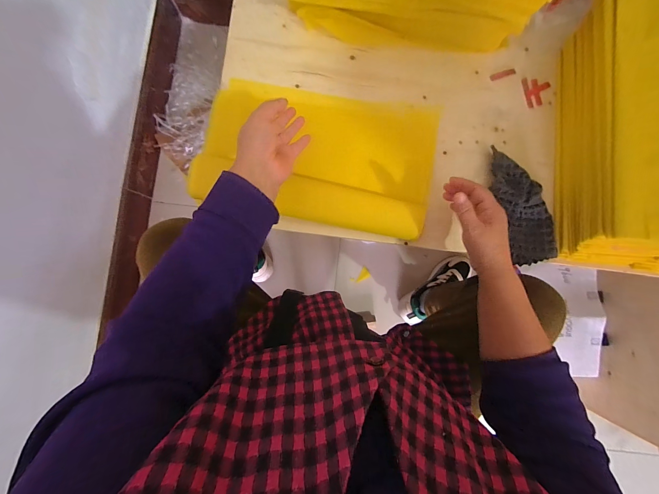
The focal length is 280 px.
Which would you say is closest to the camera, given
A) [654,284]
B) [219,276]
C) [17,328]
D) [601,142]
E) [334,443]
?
[334,443]

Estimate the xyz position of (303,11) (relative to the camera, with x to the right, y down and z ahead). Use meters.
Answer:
(-0.043, -0.400, 0.474)

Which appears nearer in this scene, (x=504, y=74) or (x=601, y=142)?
(x=601, y=142)

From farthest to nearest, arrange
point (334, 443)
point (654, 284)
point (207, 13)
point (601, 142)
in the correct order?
point (207, 13) > point (654, 284) > point (601, 142) > point (334, 443)

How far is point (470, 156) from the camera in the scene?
46.7cm

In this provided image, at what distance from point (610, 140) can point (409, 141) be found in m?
0.25

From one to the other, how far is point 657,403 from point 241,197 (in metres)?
1.00

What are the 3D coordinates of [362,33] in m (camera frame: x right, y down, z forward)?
(0.057, -0.365, 0.478)

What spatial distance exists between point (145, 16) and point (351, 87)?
2.335 feet

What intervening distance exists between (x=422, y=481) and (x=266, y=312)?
307 mm

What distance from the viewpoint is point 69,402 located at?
0.21 m

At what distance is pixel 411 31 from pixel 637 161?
37.6 centimetres

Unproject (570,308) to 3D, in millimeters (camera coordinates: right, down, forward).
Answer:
(649, 166, 753)

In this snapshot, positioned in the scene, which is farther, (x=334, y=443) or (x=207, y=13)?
(x=207, y=13)

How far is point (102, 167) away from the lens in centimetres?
68.8

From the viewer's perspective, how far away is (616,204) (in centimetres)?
34.5

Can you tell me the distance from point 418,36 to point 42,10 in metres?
0.69

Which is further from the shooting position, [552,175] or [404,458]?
[552,175]

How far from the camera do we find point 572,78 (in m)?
0.45

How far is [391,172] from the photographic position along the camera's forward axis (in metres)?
0.46

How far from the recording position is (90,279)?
0.69 m

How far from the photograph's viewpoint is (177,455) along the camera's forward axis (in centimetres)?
16.9

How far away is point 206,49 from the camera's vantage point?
892 mm
